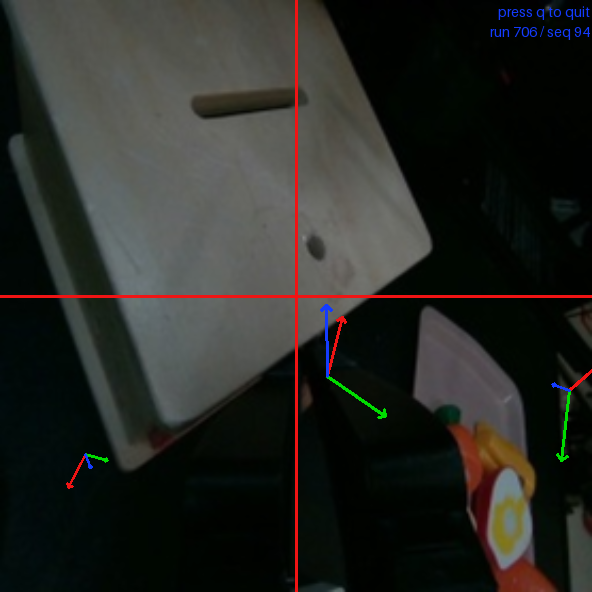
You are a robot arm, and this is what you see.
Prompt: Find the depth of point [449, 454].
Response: Approx. 7.2 centimetres

